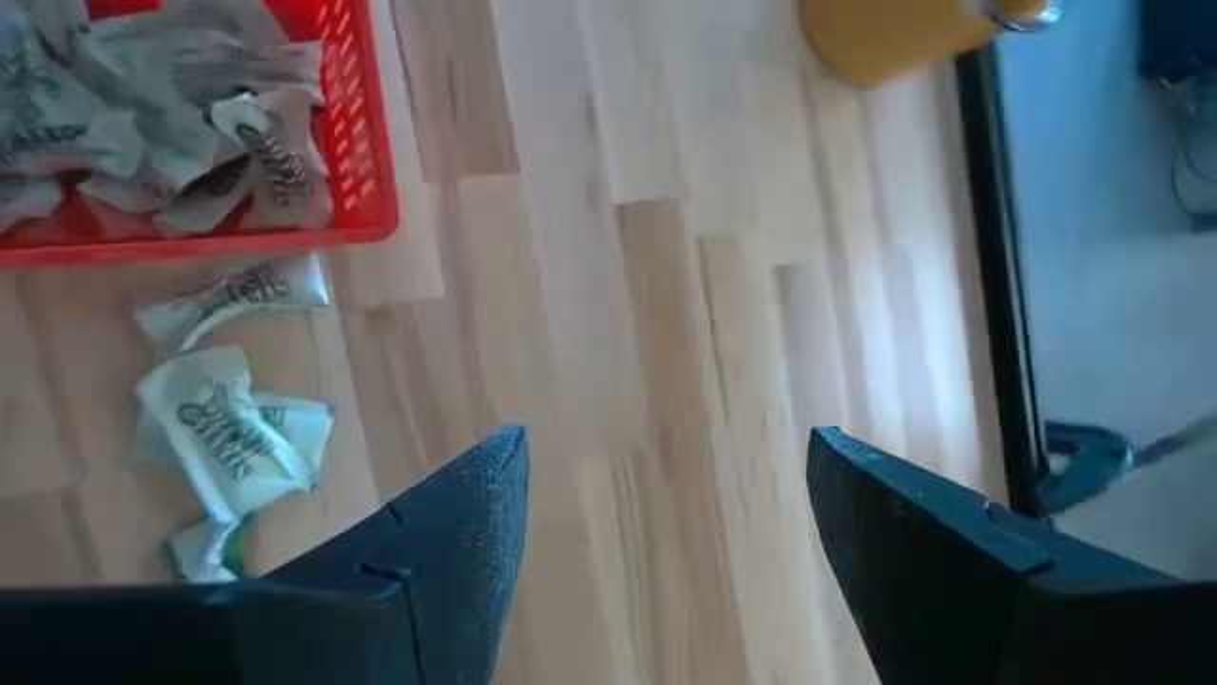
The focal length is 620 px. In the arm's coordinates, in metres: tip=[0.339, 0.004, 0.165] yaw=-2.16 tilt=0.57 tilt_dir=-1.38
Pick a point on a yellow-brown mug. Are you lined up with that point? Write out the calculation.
Yellow-brown mug: at (906, 35)
Spot straight below the gripper: (474, 396)
Error right in the image ~ 0.210 m
Error up in the image ~ 0.187 m
Image right, in the arm's axes = (cos(yaw), sin(yaw)) = (cos(-2.16), sin(-2.16)) = (-0.556, -0.831)
Image up, in the arm's axes = (-sin(yaw), cos(yaw)) = (0.831, -0.556)
Move = error right * image right + error up * image up = 0.210 * (-0.556, -0.831) + 0.187 * (0.831, -0.556) = (0.039, -0.278) m
Goal = tip + move = (0.339, 0.004) + (0.039, -0.278) = (0.378, -0.274) m
Length of the move = sqrt(0.039**2 + (-0.278)**2) = 0.281 m
Lined up (within 0.02 m)? 0.281 >= 0.02, so no
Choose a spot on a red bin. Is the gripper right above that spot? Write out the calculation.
Red bin: at (362, 115)
Spot straight below the gripper: (474, 396)
Error right in the image ~ -0.049 m
Error up in the image ~ 0.099 m
Image right, in the arm's axes = (cos(yaw), sin(yaw)) = (cos(-2.16), sin(-2.16)) = (-0.556, -0.831)
Image up, in the arm's axes = (-sin(yaw), cos(yaw)) = (0.831, -0.556)
Move = error right * image right + error up * image up = -0.049 * (-0.556, -0.831) + 0.099 * (0.831, -0.556) = (0.110, -0.014) m
Goal = tip + move = (0.339, 0.004) + (0.110, -0.014) = (0.449, -0.010) m
Length of the move = sqrt(0.110**2 + (-0.014)**2) = 0.111 m
Lined up (within 0.02 m)? 0.111 >= 0.02, so no
